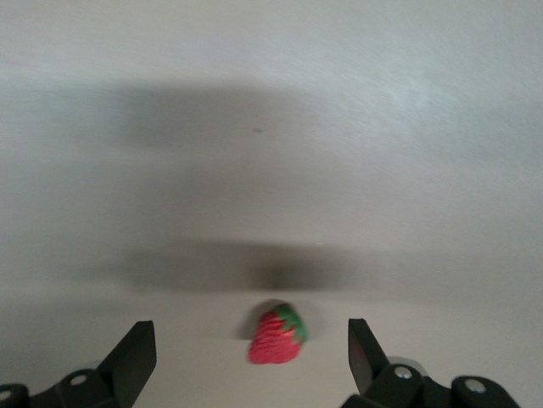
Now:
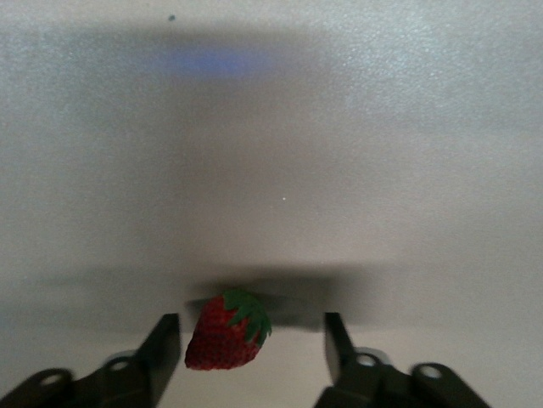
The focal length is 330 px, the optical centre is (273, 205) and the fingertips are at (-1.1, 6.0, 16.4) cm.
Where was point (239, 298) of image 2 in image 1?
[287, 312]
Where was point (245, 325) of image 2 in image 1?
[292, 331]
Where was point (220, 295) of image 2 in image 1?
[273, 310]
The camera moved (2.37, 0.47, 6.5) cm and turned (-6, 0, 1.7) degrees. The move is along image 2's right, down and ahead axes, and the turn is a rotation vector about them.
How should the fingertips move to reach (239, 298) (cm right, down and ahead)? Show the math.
In image 1: (287, 312)
Lens distortion: small
With the camera's turn undone = (287, 312) rotated by (6, 0, -1.7) degrees = (289, 274)
Disparity in x = 289 - 239 = 50 px
Pixels from centre = 289 - 273 = 16 px
Depth = (focal length * move right - pixels from centre * move ahead) / disparity = (330 * 2.37 - 16 * 6.5) / 50 = (782.1 - 104) / 50 = 678.1 / 50 = 13.6 cm
Right of the camera = (x - centre x) * depth / focal length = (239 - 273) * 13.6 / 330 = -1.4 cm
Down from the camera = (y - centre y) * depth / focal length = (298 - 205) * 13.6 / 330 = 3.8 cm
Offset = (right, down, depth) - fingertips = (-1.4, 3.8, 13.6) - (-1.1, 6.0, 16.4) = (-0.3, -2.2, -2.8) cm
If I closed now, would that point be between the fingertips? no
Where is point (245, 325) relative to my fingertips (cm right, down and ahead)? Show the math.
In image 1: (292, 331)
Lens distortion: small
With the camera's turn undone = (292, 331) rotated by (6, 0, -1.7) degrees = (294, 292)
Disparity in x = 294 - 245 = 49 px
Pixels from centre = 294 - 273 = 21 px
Depth = (focal length * move right - pixels from centre * move ahead) / disparity = (330 * 2.37 - 21 * 6.5) / 49 = (782.1 - 136.5) / 49 = 645.6 / 49 = 13.2 cm
Right of the camera = (x - centre x) * depth / focal length = (245 - 273) * 13.2 / 330 = -1.1 cm
Down from the camera = (y - centre y) * depth / focal length = (325 - 205) * 13.2 / 330 = 4.8 cm
Offset = (right, down, depth) - fingertips = (-1.1, 4.8, 13.2) - (-1.1, 6.0, 16.4) = (0.0, -1.2, -3.2) cm
If I closed now, would that point be between the fingertips? maybe
